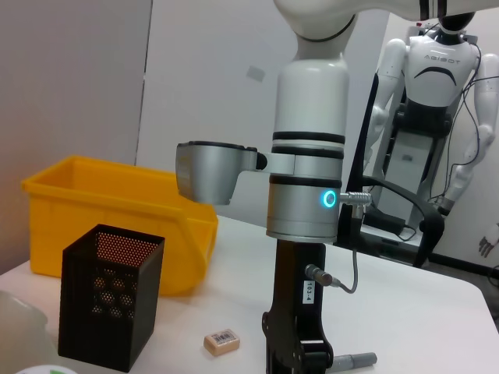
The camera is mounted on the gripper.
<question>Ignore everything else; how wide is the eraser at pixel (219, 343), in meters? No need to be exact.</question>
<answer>0.02</answer>
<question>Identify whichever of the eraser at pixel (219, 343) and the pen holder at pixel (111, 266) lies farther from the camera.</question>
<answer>eraser</answer>
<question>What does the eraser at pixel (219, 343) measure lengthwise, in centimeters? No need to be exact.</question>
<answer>3</answer>
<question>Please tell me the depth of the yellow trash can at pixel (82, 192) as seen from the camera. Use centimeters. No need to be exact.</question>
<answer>53</answer>
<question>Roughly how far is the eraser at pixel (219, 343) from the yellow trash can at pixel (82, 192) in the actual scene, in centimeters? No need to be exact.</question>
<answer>22</answer>
